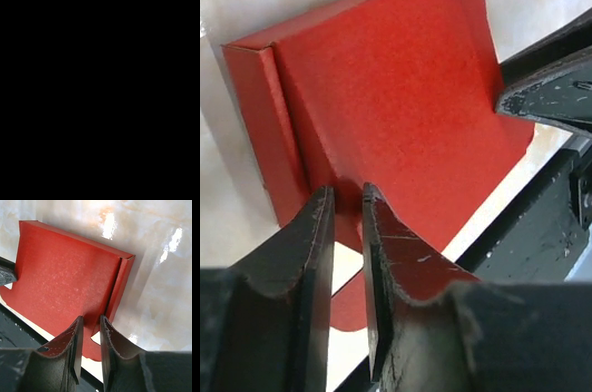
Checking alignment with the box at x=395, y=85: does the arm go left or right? right
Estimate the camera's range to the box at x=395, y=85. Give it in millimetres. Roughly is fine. 162 millimetres
